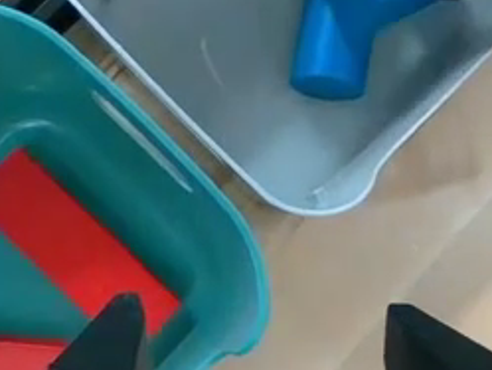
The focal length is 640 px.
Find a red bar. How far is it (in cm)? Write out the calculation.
Position in the image: (30, 208)
Edge pixels: (50, 276), (99, 225)
Apparent span = √((99 − 50)² + (276 − 225)²) = 71 px
True span ≈ 2.8 cm
Distance = focal length × true span / apparent span = 640 × 2.8 / 71 = 25.2 cm
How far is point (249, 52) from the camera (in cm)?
27.4
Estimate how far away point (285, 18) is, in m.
0.276
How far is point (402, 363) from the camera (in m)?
0.091
